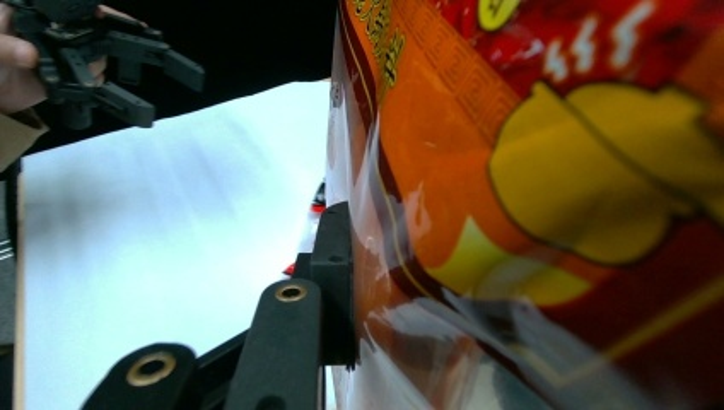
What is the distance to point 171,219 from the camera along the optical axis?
41.9 centimetres

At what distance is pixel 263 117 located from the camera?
56.5 centimetres

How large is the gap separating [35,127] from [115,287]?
0.19m

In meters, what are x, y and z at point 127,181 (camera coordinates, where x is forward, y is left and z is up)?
(0.459, 0.291, 0.028)

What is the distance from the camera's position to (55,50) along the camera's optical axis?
296mm

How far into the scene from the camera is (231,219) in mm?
421

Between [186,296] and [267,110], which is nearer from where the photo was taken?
[186,296]

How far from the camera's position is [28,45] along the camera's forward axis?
28.7 cm

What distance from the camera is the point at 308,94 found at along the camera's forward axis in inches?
24.14

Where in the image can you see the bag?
(528, 205)

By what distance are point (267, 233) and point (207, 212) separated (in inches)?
3.11

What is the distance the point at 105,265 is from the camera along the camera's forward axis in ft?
1.23

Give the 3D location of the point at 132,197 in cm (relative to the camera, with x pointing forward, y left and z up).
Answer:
(44.1, 27.4, 0.9)

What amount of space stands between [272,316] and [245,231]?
355mm

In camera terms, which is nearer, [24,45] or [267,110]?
[24,45]

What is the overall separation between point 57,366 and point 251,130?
1.148 ft

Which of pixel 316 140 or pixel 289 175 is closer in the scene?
pixel 289 175

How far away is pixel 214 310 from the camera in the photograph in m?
0.34
